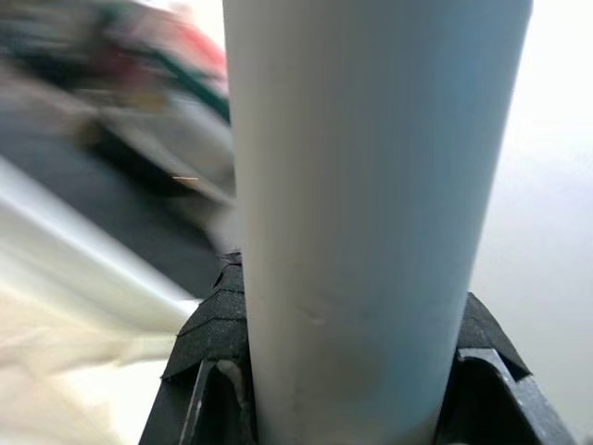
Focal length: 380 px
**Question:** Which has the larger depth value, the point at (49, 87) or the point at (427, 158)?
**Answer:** the point at (49, 87)

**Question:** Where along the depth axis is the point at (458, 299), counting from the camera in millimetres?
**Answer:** 61 mm

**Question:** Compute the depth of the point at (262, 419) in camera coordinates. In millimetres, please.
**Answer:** 64 mm

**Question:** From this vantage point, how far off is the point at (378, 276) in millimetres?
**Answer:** 60 mm

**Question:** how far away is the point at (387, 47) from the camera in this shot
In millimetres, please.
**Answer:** 49 mm

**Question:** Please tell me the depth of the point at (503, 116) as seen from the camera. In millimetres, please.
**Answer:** 58 mm

